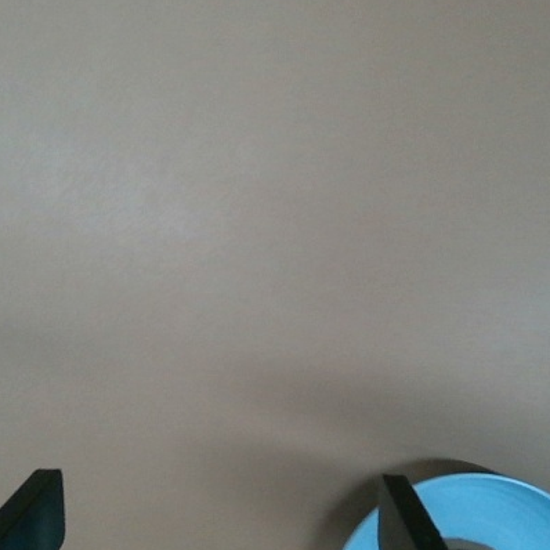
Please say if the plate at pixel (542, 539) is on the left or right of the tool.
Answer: right
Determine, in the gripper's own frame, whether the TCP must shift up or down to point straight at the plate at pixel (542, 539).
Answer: down
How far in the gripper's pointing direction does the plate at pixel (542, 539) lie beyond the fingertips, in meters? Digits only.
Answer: 0.202
